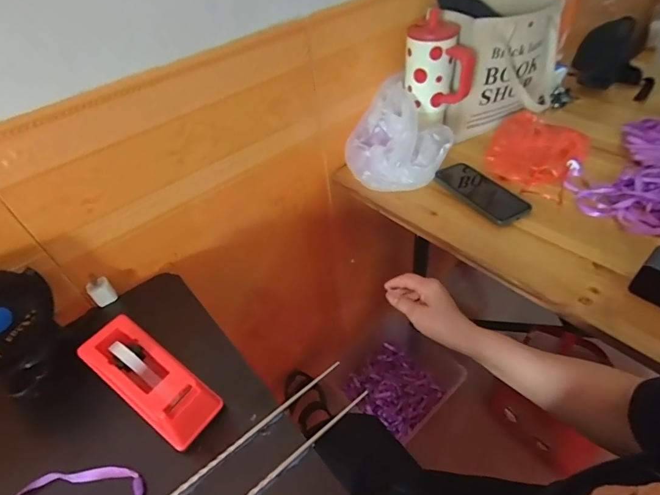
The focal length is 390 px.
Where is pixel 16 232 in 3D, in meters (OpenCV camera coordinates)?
(-0.371, -0.017, 0.473)

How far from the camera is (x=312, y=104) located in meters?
0.687

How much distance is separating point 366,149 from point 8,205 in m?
0.529

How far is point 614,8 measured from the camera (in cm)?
192.7

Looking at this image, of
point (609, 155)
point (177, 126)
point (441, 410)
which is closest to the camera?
point (177, 126)

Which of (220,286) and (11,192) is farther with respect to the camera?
(220,286)

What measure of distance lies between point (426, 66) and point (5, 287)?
68.3 centimetres

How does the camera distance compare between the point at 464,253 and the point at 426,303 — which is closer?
the point at 426,303

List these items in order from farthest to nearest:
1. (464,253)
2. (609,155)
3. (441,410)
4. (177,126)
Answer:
1. (441,410)
2. (609,155)
3. (464,253)
4. (177,126)

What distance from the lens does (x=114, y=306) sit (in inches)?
22.30

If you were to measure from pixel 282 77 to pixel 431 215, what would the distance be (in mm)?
332

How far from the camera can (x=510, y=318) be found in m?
1.194

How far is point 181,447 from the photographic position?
1.294 ft

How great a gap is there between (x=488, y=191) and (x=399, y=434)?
69.1 cm

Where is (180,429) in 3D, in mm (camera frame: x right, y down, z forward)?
(-144, 176, 381)

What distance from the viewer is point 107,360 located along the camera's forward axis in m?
0.413

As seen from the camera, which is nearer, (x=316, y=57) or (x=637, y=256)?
(x=637, y=256)

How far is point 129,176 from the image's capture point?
0.529 m

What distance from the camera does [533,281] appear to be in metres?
0.539

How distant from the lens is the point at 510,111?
2.613ft

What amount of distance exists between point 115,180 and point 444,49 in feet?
1.795

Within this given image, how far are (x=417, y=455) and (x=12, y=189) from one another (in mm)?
1006

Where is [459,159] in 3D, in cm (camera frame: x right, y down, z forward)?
(25.2, -17.1, 75.7)
